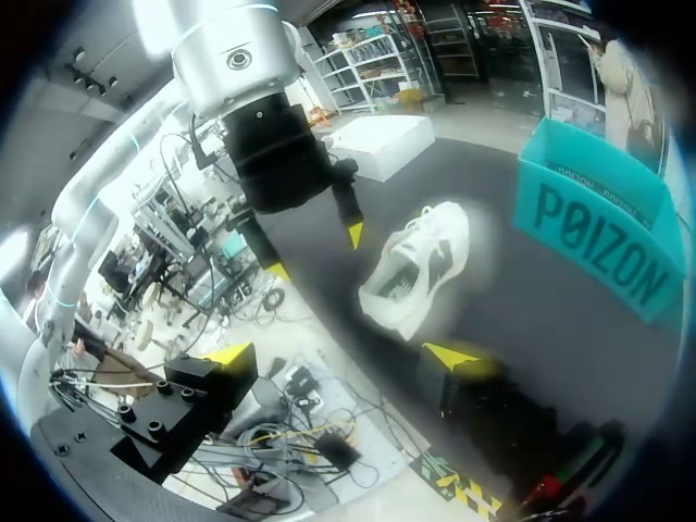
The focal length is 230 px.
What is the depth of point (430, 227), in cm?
34.9
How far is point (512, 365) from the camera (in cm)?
23.9
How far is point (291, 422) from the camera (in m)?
0.907
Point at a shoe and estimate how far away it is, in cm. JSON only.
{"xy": [420, 268], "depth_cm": 31.5}
